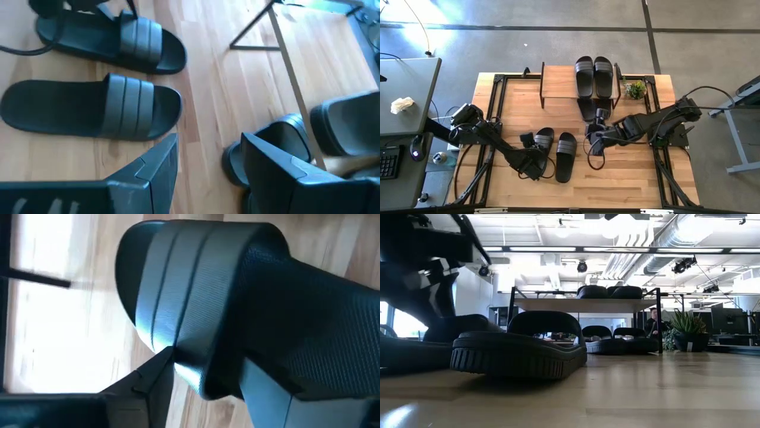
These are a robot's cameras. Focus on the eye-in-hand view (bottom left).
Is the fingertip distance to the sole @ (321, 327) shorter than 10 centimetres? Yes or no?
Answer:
yes
